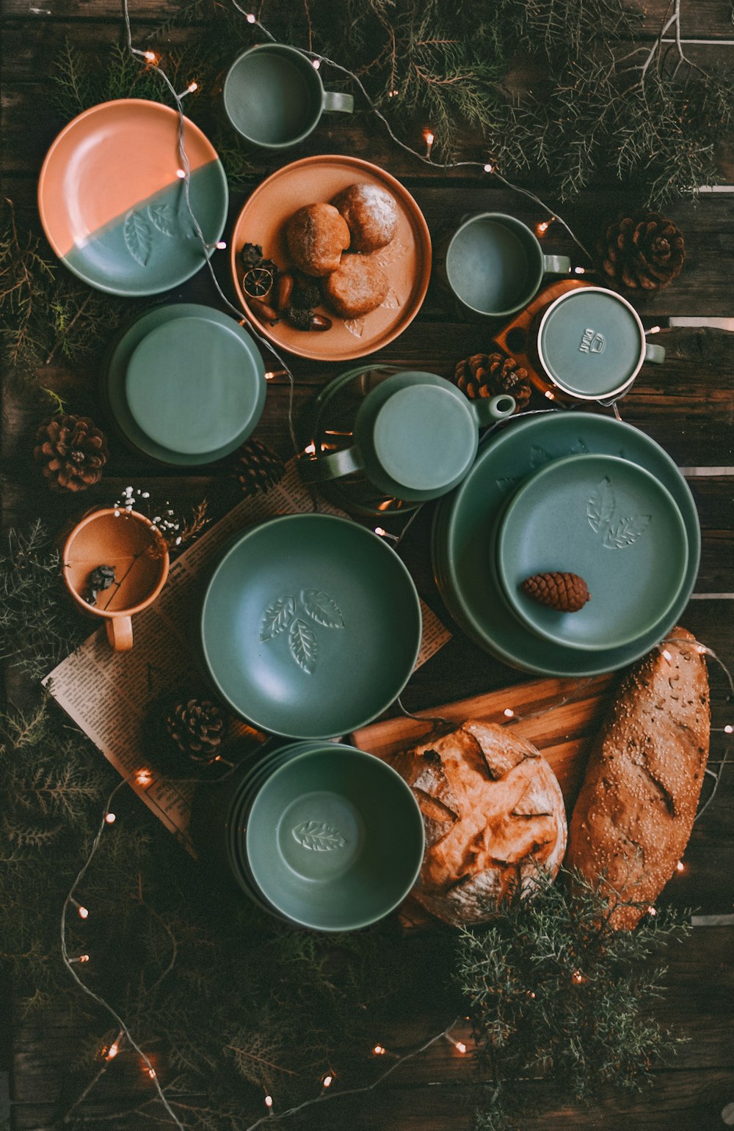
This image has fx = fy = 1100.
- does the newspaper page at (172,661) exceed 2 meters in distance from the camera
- Nope
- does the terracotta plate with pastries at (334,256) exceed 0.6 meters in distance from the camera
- Yep
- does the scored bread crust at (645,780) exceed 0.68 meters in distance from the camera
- Yep
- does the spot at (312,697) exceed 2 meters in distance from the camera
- Nope
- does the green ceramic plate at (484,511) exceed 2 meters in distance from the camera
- Nope
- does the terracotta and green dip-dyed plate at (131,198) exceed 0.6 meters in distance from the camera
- Yep
